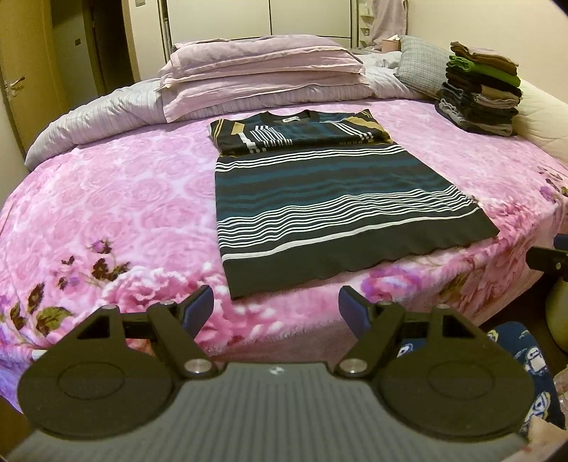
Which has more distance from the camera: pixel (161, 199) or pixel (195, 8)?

Pixel (195, 8)

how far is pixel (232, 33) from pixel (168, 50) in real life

57.4 cm

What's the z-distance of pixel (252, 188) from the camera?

45.8 cm

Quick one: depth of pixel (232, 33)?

182.2 cm

